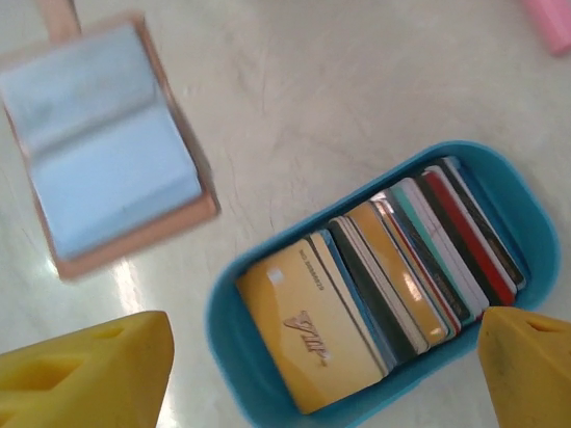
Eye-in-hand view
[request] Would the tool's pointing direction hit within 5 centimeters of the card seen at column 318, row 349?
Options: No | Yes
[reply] No
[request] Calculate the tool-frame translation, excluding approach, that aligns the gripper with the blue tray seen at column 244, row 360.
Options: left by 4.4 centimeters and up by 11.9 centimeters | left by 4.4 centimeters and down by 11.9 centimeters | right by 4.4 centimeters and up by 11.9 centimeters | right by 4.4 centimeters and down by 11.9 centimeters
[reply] left by 4.4 centimeters and down by 11.9 centimeters
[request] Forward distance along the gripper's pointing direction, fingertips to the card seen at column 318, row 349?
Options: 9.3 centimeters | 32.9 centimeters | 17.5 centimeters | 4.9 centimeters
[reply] 9.3 centimeters
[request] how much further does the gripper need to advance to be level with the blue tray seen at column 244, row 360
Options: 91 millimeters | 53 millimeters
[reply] 91 millimeters
